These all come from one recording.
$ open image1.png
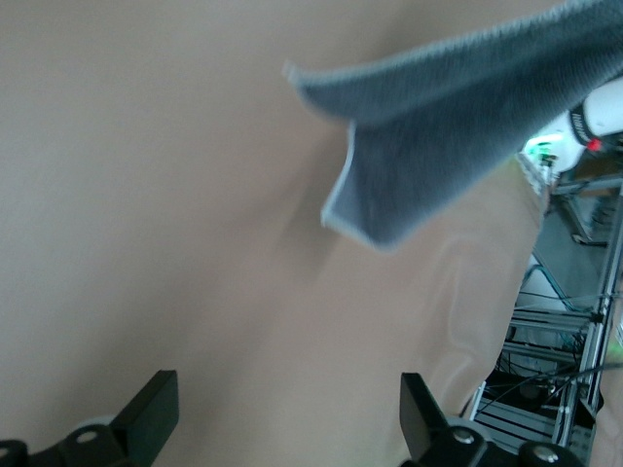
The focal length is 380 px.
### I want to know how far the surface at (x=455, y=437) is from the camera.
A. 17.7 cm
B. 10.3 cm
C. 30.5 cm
B. 10.3 cm

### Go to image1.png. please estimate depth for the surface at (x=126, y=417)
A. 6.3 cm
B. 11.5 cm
B. 11.5 cm

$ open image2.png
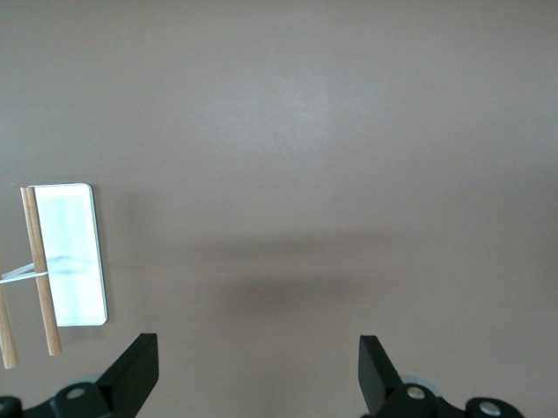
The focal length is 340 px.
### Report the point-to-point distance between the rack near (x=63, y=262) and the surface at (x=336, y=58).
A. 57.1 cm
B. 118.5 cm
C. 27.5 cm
A. 57.1 cm

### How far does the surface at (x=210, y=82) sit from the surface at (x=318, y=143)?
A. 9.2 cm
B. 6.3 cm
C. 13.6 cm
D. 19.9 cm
D. 19.9 cm

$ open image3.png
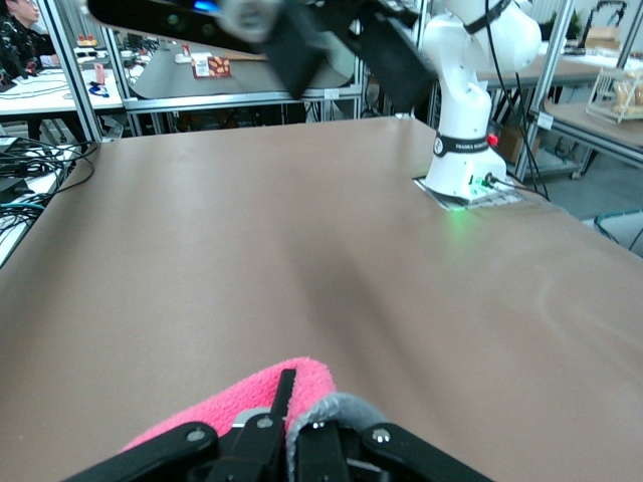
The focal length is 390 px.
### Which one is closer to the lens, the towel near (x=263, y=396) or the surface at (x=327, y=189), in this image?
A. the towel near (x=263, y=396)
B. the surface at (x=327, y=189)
A. the towel near (x=263, y=396)

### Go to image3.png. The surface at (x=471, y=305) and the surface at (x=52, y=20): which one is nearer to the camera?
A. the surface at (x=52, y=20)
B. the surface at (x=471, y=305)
B. the surface at (x=471, y=305)

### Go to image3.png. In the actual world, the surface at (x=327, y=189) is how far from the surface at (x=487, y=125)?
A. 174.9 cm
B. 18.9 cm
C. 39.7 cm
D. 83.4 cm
C. 39.7 cm

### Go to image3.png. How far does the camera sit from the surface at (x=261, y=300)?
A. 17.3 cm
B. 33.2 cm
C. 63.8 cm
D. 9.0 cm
C. 63.8 cm

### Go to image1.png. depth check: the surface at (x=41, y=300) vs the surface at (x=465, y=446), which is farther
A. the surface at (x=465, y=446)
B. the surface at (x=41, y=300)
B. the surface at (x=41, y=300)

